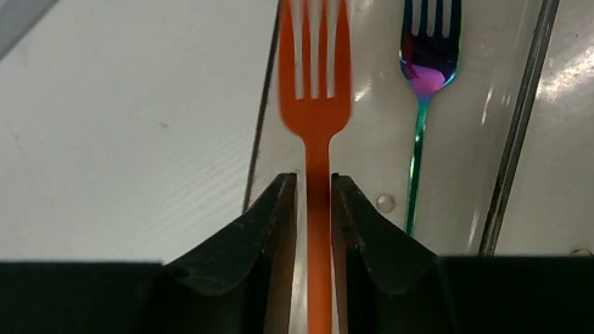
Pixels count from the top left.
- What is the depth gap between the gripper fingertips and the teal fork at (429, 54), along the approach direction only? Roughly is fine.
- 62 millimeters
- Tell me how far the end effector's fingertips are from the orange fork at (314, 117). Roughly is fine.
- 22 millimeters
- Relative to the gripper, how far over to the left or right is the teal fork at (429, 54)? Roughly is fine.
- right by 46 millimeters
